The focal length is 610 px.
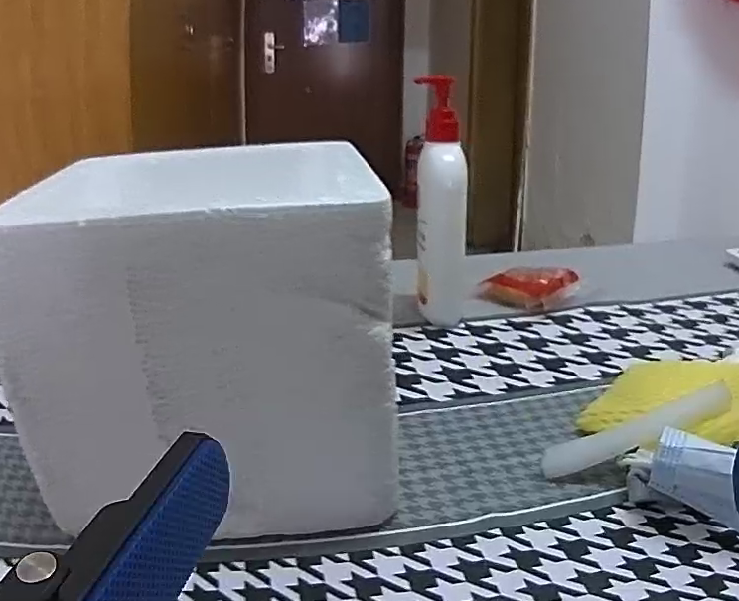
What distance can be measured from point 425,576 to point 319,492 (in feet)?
0.203

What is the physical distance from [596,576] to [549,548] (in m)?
0.028

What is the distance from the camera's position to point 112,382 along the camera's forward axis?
24.0 cm

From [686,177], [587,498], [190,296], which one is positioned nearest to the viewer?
[190,296]

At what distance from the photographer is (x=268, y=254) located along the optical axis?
0.231 metres

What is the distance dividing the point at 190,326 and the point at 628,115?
1.514 meters

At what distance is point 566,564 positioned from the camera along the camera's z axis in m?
0.254

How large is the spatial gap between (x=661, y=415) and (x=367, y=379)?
0.161 meters

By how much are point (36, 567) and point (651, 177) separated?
1611 millimetres

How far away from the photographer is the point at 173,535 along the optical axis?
0.095 meters

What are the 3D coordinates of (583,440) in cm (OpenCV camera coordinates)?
(11.4, 7.8, 31.4)

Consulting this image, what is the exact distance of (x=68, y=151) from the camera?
4.509 feet

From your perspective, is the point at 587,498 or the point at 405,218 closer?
the point at 587,498

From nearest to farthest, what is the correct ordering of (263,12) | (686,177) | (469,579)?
(469,579)
(686,177)
(263,12)

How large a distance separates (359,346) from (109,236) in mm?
109

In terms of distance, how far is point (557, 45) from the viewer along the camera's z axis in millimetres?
1845

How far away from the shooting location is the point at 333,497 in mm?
278

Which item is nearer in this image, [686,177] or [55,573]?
[55,573]

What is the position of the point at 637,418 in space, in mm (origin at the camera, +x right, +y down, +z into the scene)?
(142, 66, 303)

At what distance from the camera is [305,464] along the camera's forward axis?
0.269 metres

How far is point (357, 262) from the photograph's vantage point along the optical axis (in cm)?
23.8

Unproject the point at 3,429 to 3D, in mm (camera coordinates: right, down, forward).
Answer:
(-258, 91, 365)
